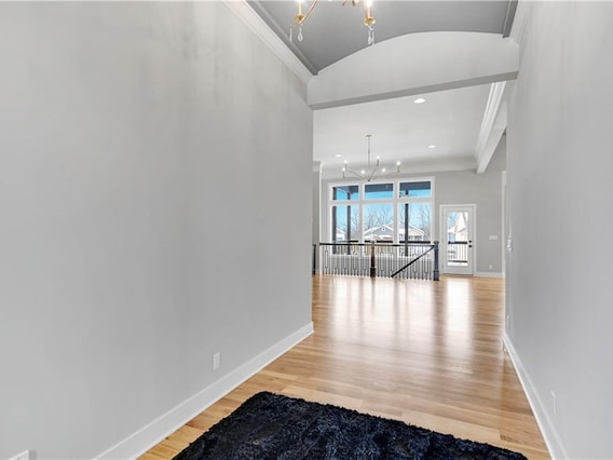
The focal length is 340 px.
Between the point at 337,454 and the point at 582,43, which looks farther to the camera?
the point at 337,454

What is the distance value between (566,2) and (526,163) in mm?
1189

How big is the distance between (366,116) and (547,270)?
177 inches

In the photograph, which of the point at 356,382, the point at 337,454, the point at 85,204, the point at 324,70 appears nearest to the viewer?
the point at 85,204

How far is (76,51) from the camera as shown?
1502 mm

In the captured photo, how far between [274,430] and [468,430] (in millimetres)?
1184

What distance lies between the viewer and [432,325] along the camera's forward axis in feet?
14.5

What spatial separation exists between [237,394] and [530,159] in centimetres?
277

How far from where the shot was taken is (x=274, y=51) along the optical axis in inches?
125

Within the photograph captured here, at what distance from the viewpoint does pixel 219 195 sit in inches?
97.7

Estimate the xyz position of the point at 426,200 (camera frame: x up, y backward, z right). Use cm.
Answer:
(90, -1036, 367)

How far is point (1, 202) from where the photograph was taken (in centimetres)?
125

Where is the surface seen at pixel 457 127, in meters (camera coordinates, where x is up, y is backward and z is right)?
(1.98, -6.59, 2.92)

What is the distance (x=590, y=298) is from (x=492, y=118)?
4.78 meters

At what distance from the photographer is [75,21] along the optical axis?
1.49 meters

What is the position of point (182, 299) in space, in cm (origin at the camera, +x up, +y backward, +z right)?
(-44, -213, -77)

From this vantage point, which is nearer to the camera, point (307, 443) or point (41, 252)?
point (41, 252)

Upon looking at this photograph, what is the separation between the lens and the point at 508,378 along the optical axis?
2.81 meters

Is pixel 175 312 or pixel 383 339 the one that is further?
pixel 383 339

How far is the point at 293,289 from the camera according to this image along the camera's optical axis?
11.9ft

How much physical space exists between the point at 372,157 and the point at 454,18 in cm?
618

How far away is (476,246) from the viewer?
9642 millimetres

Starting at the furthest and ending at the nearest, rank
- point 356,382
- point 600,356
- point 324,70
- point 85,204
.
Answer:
point 324,70 > point 356,382 > point 85,204 > point 600,356
